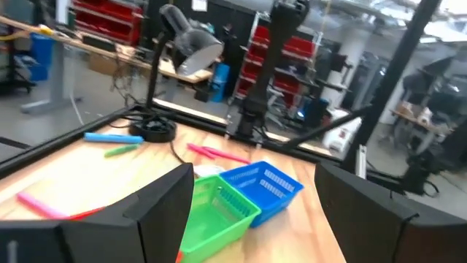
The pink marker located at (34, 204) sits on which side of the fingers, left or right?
left
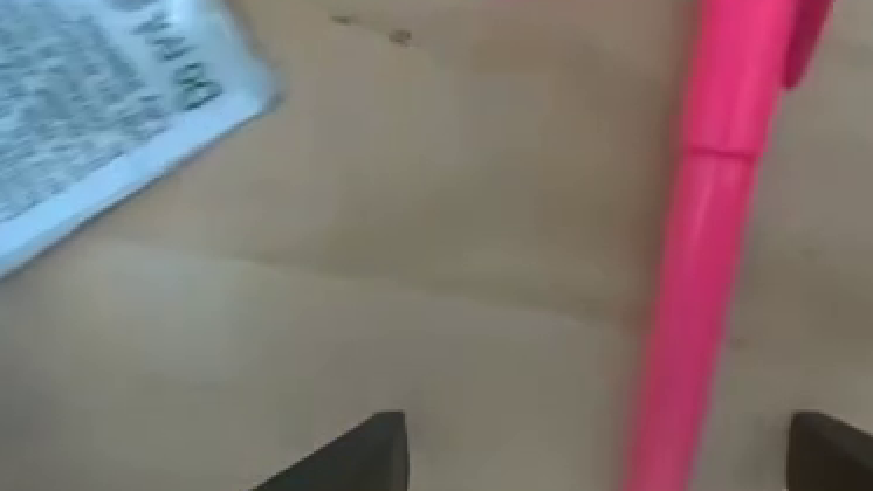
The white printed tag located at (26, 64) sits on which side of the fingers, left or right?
left
